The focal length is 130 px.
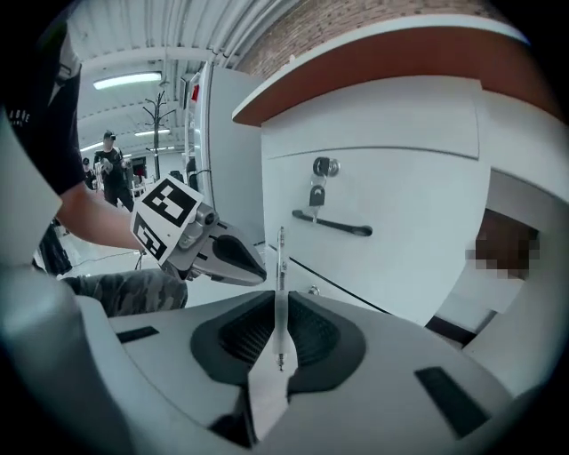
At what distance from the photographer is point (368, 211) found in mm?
134

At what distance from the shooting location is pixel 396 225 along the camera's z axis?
4.48 inches

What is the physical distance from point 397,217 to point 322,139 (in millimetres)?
128

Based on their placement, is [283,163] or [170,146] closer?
[283,163]

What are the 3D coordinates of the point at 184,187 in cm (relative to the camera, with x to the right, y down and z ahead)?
(-13.3, -5.3, 15.4)

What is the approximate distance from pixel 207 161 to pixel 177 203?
0.896 m

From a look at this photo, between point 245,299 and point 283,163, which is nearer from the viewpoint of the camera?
point 245,299

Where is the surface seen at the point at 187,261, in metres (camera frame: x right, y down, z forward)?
(-0.116, 0.042, 0.140)

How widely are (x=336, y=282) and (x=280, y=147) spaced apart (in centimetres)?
24.0

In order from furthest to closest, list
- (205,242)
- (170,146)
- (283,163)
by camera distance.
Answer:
1. (170,146)
2. (283,163)
3. (205,242)

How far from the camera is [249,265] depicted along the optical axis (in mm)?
200

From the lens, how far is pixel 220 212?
980mm

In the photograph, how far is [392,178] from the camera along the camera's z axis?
4.18 inches

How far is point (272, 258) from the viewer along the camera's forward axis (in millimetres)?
315

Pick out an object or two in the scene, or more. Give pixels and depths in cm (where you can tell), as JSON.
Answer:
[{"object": "person", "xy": [113, 165]}, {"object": "black handle", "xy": [332, 225], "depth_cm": 15.7}, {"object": "key", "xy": [316, 181]}, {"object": "thin silver pen", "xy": [280, 263]}]

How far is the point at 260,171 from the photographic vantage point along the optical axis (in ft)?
3.608

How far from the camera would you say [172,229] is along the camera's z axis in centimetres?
12.2

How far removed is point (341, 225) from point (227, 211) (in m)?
1.014
